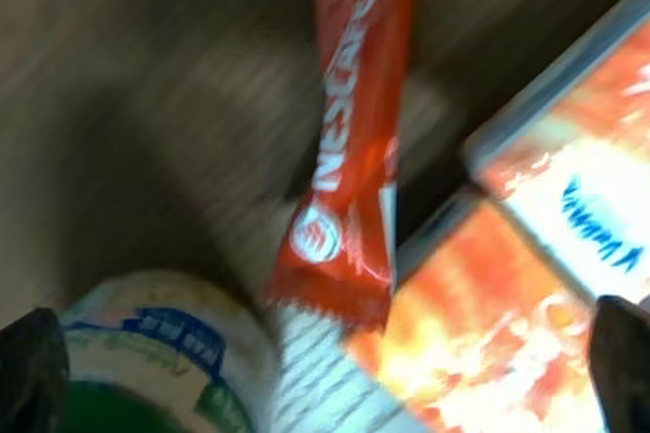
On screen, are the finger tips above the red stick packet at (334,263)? no
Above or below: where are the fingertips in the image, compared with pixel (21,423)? above
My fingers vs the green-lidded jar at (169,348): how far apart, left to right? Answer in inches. left by 1.2 in
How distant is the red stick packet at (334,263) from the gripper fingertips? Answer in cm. 4.1 cm
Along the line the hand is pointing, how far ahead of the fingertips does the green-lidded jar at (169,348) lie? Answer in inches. 0.7 in
